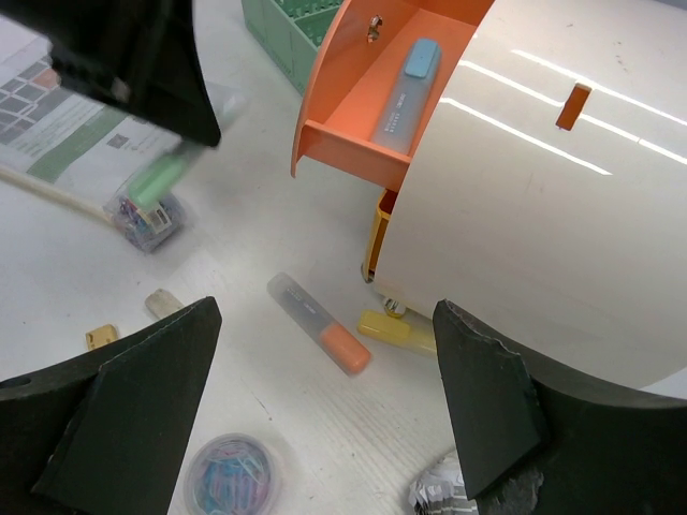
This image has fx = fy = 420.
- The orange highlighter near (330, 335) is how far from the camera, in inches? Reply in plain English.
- In this image, the depth of the orange highlighter near (330, 335) is roughly 14.4 inches.
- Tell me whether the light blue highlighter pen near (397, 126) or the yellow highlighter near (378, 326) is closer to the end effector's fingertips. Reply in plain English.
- Considering the light blue highlighter pen near (397, 126) and the yellow highlighter near (378, 326), the one nearest the gripper tips turns out to be the light blue highlighter pen.
